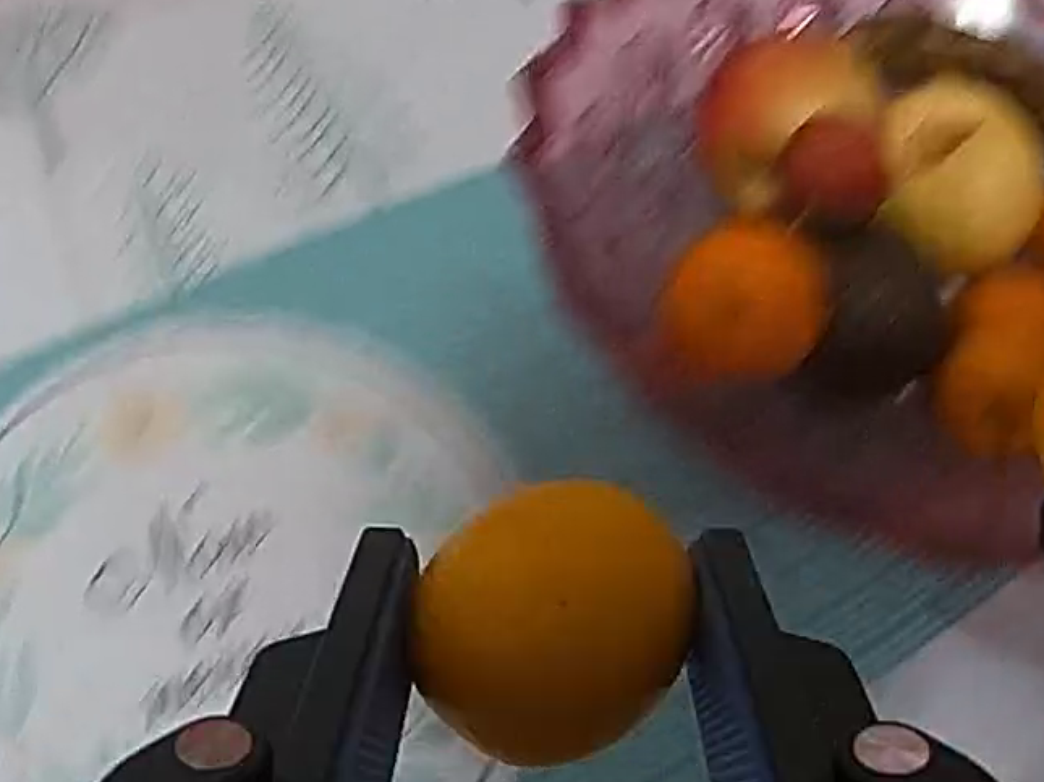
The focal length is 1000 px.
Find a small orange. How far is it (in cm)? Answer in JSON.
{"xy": [743, 303], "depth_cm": 25.7}
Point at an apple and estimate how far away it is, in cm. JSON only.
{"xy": [769, 85], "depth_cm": 30.4}
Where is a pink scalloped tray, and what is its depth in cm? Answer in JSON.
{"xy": [607, 165], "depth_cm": 32.0}
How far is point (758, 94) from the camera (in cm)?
30.5
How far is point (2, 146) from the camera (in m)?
0.376
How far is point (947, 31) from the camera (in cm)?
34.6
